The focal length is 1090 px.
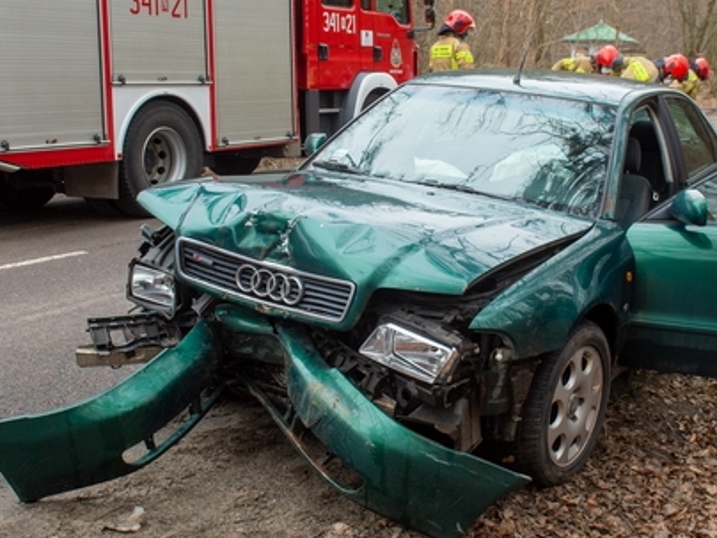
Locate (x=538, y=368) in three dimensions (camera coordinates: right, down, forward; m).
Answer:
(0.68, 0.38, 4.12)

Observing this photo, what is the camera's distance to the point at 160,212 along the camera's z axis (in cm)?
452

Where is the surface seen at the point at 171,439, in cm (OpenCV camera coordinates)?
(-71, 65, 424)

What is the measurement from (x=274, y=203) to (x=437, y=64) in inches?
366

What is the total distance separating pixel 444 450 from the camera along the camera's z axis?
11.9ft

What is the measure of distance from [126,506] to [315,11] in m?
10.1

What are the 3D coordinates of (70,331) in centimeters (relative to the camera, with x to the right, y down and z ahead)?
(-175, 37, 674)

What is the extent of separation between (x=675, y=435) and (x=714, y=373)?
57 centimetres

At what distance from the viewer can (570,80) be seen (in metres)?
5.77

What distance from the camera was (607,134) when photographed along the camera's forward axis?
512 cm

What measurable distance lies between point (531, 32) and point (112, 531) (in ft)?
79.2

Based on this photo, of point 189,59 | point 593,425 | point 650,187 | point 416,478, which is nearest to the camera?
point 416,478

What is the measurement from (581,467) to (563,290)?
0.81 meters

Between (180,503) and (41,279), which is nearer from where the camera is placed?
(180,503)

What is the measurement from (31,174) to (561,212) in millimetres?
7973

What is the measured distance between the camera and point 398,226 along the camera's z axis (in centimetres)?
412

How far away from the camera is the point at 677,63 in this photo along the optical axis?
13669mm

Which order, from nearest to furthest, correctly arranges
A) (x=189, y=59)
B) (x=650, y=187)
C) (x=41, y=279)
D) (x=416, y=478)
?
1. (x=416, y=478)
2. (x=650, y=187)
3. (x=41, y=279)
4. (x=189, y=59)

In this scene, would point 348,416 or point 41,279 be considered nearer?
point 348,416

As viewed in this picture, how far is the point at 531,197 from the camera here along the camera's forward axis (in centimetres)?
486

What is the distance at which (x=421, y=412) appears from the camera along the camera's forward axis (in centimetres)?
384

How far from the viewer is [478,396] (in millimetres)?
3901

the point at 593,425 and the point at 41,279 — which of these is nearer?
the point at 593,425
